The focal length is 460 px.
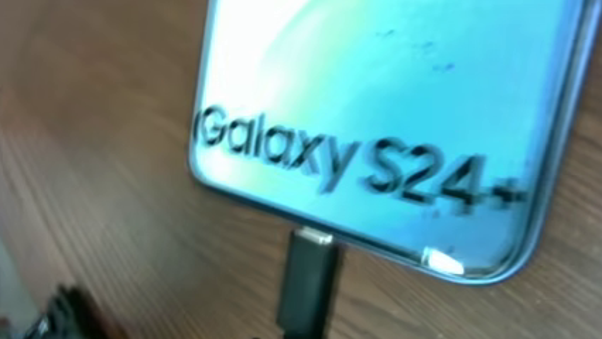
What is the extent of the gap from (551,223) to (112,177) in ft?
1.396

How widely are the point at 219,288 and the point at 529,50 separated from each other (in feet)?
1.147

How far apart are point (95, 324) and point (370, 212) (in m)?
0.444

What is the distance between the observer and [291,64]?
8.9cm

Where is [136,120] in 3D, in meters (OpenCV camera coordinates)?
(-0.179, -0.052, 0.511)

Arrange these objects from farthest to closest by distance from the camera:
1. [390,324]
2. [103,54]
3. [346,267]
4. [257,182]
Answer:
1. [103,54]
2. [346,267]
3. [390,324]
4. [257,182]

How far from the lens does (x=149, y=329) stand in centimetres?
40.7

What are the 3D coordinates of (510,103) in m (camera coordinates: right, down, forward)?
(0.030, -0.009, 0.065)

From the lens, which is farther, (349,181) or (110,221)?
(110,221)

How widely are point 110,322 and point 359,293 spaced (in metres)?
0.262

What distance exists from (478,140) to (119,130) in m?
0.510

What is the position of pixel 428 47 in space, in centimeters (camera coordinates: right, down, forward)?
(2.0, -1.9, 7.2)

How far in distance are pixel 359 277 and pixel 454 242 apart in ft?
0.840

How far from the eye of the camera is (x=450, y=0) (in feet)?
0.233

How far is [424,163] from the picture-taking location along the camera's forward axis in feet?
0.235

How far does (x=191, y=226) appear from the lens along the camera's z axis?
41.7 centimetres

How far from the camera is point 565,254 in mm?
253

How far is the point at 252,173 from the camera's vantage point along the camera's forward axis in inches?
3.68

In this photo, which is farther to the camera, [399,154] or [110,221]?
[110,221]

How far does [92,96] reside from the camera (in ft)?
1.884

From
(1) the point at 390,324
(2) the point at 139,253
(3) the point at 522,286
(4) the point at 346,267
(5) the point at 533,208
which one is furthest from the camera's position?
(2) the point at 139,253

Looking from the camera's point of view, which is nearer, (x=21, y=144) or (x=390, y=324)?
(x=390, y=324)

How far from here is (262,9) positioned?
0.308 feet
